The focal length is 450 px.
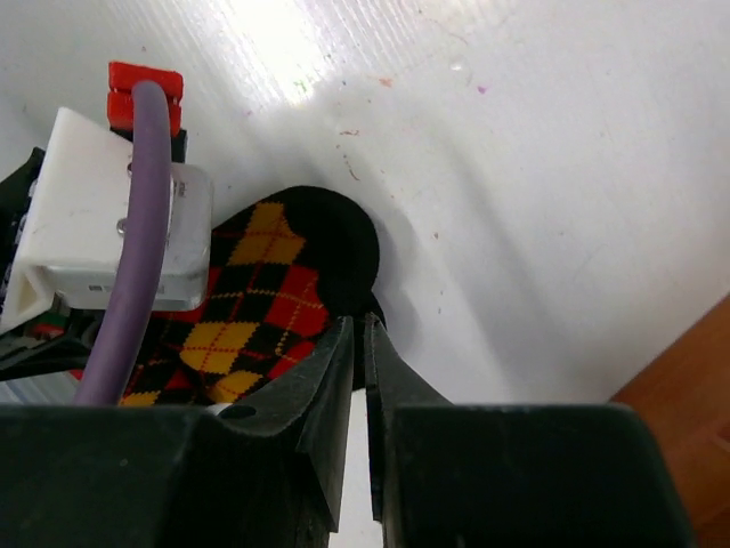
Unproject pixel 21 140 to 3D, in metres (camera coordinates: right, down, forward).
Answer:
(-0.193, -0.071, 0.242)

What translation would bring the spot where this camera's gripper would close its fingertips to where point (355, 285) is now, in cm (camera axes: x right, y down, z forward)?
(-0.4, -1.2, 6.9)

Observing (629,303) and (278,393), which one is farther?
(629,303)

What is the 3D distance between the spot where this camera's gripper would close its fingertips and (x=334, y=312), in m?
0.072

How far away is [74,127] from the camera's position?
0.123m

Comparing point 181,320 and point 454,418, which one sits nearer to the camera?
point 454,418

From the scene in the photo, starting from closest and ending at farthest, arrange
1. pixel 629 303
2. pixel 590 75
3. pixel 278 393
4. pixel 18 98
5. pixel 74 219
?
1. pixel 278 393
2. pixel 74 219
3. pixel 590 75
4. pixel 629 303
5. pixel 18 98

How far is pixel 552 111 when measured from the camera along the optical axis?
18.6 cm

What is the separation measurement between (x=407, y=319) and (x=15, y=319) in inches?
6.36

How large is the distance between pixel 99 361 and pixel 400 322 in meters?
0.169

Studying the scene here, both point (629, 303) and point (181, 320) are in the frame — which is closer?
point (629, 303)

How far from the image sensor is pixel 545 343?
0.733 feet

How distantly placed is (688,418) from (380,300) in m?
0.143

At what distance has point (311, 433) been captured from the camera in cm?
6.8

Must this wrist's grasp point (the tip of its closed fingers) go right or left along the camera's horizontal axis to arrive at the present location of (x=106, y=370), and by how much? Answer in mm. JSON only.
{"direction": "left", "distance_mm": 43}

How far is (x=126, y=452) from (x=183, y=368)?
0.247 metres

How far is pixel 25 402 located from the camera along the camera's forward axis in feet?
1.047

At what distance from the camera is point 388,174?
0.209 m

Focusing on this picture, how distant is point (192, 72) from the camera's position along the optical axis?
210 mm

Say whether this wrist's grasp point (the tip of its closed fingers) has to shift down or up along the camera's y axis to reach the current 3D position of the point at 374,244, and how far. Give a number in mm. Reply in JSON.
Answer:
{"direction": "up", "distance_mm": 31}

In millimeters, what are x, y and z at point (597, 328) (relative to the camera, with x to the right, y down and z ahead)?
(108, 27, 215)

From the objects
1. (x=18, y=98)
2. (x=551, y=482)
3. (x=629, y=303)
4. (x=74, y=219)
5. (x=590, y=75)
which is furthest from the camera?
(x=18, y=98)

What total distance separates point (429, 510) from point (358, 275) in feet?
0.617

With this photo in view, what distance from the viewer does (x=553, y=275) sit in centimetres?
21.0

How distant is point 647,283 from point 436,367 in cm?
10.9

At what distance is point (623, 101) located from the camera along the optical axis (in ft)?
0.588

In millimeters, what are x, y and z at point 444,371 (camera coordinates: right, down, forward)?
(38, 54, 242)
